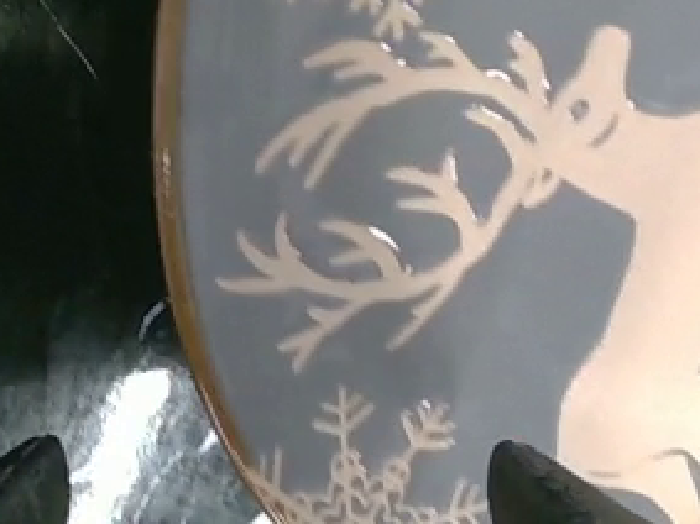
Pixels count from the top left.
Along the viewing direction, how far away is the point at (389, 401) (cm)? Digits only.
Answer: 15.9
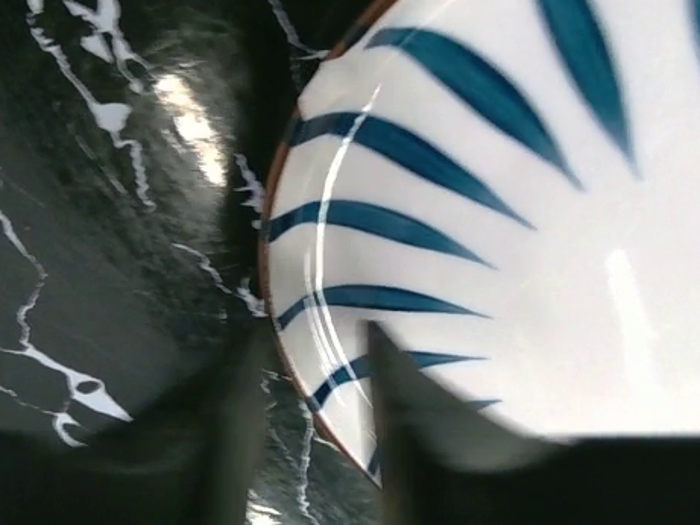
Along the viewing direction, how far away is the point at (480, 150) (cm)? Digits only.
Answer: 14.1
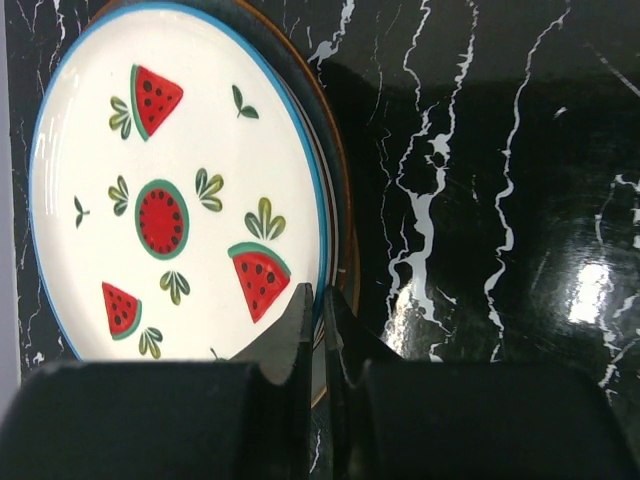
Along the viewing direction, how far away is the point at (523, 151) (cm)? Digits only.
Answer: 16.7
